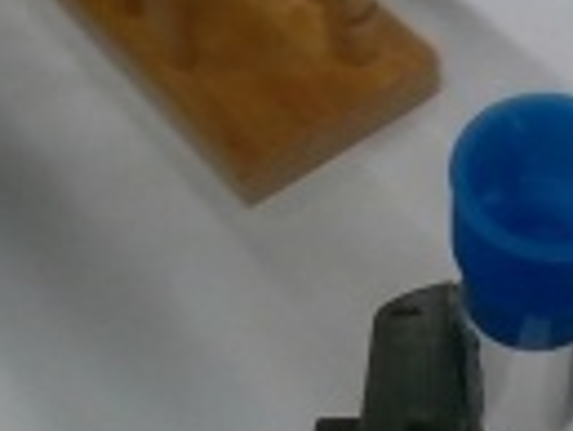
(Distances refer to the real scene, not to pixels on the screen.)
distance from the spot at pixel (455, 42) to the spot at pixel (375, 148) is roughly 1.9 in
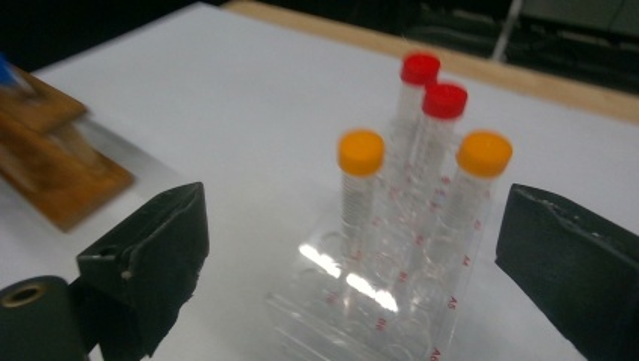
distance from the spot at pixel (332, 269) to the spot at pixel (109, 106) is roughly 14.4 in
